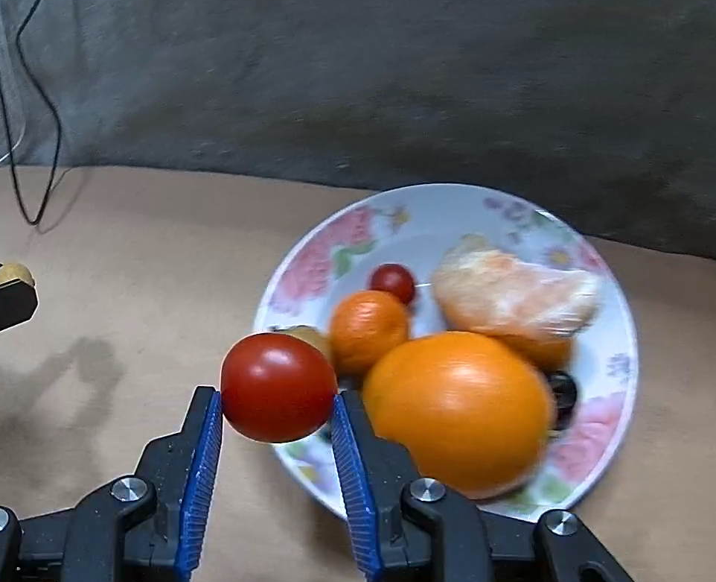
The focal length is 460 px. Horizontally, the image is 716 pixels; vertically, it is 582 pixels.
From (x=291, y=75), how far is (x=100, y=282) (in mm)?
174

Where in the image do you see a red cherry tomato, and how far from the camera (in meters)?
(277, 387), 0.114 meters

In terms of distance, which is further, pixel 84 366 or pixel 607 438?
pixel 84 366

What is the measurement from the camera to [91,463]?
0.633ft

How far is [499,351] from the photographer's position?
0.157m

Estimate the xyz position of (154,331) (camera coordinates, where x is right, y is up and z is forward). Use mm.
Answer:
(-113, -23, 238)

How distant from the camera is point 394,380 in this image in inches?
6.35

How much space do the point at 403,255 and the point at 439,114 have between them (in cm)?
7.9

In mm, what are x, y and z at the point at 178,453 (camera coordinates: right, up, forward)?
(-36, -34, 86)

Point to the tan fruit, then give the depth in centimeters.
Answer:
[12, 273], 16.2 centimeters

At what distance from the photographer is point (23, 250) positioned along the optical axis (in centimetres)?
27.9

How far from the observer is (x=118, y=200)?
30.2 cm

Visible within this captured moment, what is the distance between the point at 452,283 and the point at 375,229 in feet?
0.212

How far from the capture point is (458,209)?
0.241m

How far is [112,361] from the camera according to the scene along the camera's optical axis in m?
0.228

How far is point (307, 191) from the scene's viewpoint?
0.295 m

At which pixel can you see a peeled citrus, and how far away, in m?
[518, 293], 0.163 m

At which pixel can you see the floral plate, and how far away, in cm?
(328,256), 23.4 cm

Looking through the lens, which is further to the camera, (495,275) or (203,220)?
(203,220)

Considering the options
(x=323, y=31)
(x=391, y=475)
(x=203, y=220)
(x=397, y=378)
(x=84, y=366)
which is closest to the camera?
(x=391, y=475)

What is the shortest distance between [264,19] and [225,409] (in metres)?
0.192
